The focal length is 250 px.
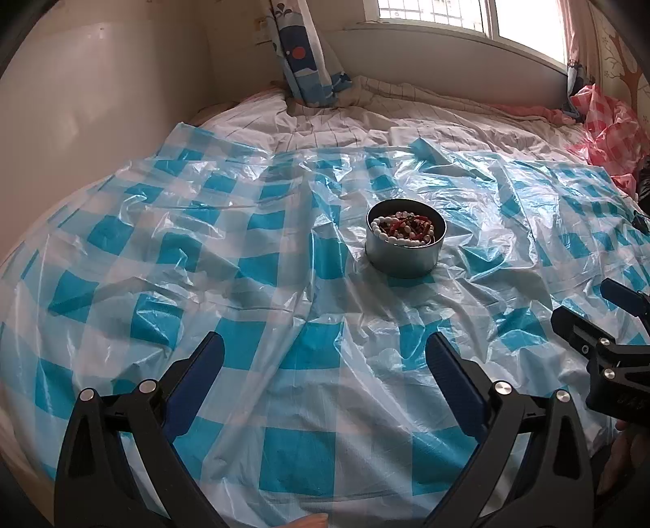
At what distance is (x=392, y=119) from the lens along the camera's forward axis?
2.346 feet

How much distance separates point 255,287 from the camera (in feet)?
0.903

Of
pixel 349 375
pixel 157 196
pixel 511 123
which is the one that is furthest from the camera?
pixel 511 123

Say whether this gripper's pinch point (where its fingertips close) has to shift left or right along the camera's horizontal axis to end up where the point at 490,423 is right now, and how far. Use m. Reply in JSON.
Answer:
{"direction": "right", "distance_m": 0.050}

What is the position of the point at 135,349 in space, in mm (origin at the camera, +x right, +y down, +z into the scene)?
(-188, 85, 188)

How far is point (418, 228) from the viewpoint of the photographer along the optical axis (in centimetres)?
28.6

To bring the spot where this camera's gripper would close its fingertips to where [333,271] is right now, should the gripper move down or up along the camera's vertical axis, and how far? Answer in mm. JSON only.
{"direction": "up", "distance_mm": 28}

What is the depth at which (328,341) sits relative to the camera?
0.226 m

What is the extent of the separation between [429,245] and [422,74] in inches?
41.43

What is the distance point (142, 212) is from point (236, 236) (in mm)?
152

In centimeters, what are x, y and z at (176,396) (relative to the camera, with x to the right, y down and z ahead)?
(-5.0, 4.4, 6.5)

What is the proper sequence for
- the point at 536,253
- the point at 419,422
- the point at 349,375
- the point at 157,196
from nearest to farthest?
the point at 419,422 < the point at 349,375 < the point at 536,253 < the point at 157,196

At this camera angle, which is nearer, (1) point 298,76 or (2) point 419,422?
(2) point 419,422

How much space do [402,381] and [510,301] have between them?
0.162 metres

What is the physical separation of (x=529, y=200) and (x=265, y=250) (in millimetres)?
489

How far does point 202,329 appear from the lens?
23.9cm

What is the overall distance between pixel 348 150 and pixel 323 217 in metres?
0.336

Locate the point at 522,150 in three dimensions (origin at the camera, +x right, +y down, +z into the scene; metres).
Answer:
(0.694, -0.402, 0.599)

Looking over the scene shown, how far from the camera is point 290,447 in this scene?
0.152m

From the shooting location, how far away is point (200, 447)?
14.3 cm

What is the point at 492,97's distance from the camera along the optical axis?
79.2cm

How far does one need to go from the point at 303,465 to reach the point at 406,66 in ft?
4.191

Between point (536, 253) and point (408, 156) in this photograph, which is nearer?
point (536, 253)

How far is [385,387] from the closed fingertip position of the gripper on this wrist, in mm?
99

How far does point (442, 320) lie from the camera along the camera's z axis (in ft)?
0.748

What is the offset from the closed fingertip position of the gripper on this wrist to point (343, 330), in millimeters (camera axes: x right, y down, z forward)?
(20, 28, 107)

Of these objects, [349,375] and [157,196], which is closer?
[349,375]
